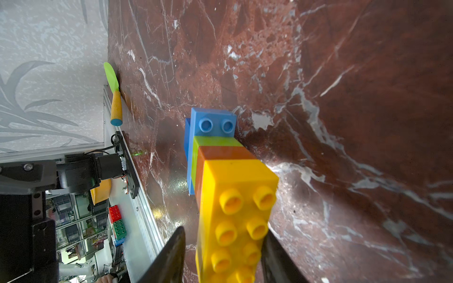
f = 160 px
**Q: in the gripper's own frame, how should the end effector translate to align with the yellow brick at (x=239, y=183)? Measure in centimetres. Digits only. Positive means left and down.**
-0.7, -4.2

